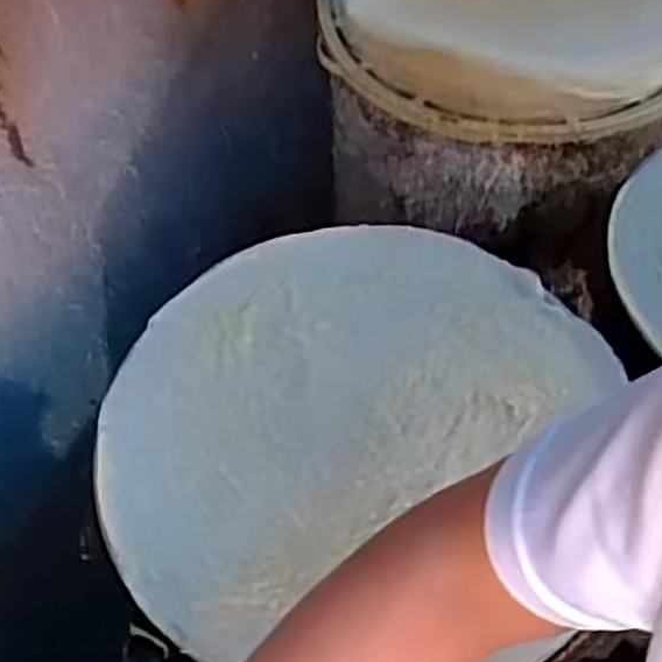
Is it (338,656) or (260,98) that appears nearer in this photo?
(338,656)

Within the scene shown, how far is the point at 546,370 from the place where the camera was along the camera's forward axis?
0.65 metres

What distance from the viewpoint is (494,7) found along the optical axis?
933 millimetres

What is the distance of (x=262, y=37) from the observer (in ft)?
3.64

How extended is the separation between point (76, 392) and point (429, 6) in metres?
0.59

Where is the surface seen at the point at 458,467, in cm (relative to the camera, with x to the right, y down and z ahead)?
(8.7, 9.4, 60.5)

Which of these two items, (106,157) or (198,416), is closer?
(198,416)

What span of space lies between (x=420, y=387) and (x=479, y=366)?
48mm

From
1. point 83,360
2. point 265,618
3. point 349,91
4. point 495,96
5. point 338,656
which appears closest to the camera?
point 338,656

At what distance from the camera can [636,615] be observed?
324 mm

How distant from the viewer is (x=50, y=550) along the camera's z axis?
1.02 meters

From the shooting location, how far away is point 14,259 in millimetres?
918

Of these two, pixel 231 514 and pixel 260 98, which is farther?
pixel 260 98

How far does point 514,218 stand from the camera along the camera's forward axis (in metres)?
0.86

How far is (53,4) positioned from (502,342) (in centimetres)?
56.9

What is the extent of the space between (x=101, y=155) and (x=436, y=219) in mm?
402

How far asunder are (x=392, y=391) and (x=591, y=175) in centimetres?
40.8

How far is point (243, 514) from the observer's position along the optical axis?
0.59 m

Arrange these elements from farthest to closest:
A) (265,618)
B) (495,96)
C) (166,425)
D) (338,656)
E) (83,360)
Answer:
(83,360) → (495,96) → (166,425) → (265,618) → (338,656)

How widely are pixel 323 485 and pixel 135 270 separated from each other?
0.56m

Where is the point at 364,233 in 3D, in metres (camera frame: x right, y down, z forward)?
(0.027, -0.080, 0.730)

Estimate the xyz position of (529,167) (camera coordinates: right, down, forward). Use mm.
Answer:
(190, -157, 856)

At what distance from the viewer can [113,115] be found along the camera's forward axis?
1004 millimetres
